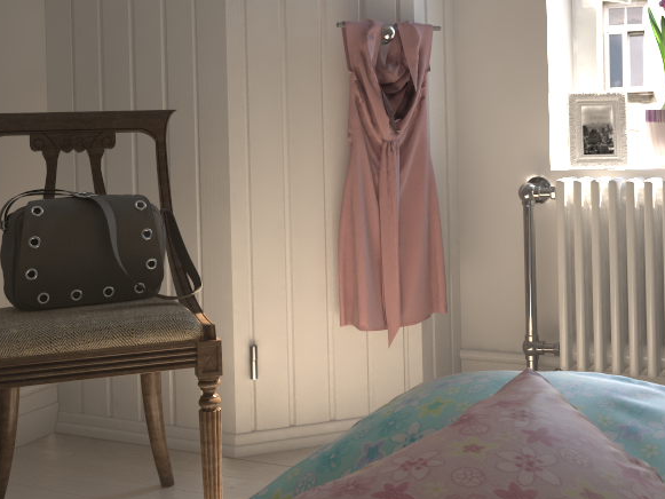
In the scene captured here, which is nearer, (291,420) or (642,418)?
(642,418)

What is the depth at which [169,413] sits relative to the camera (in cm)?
280

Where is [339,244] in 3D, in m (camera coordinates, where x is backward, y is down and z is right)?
(-2.66, -0.01, 0.02)

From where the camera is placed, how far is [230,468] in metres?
2.62

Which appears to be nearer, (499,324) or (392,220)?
(392,220)

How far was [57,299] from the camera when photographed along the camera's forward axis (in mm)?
2146

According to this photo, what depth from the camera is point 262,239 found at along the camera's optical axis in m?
2.66

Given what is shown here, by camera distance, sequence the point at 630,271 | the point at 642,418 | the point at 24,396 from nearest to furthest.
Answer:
the point at 642,418
the point at 630,271
the point at 24,396

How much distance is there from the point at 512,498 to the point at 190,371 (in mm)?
2257

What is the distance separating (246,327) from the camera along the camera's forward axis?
105 inches

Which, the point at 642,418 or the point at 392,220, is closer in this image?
the point at 642,418

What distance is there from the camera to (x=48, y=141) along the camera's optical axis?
7.97 ft

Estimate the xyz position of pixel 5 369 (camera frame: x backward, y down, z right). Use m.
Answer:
(-2.01, 0.22, -0.61)

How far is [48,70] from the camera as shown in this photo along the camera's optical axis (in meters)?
2.87

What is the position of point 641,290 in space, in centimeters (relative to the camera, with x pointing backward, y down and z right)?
(-270, 11, 83)

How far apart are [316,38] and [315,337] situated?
79cm

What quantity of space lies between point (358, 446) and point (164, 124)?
5.81ft

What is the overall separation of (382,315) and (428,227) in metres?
0.27

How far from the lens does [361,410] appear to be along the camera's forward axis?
2792mm

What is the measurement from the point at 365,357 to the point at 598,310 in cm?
63

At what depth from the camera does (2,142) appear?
276 centimetres

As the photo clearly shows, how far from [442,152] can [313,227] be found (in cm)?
47

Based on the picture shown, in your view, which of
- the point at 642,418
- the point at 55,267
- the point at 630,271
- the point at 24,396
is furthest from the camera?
the point at 24,396
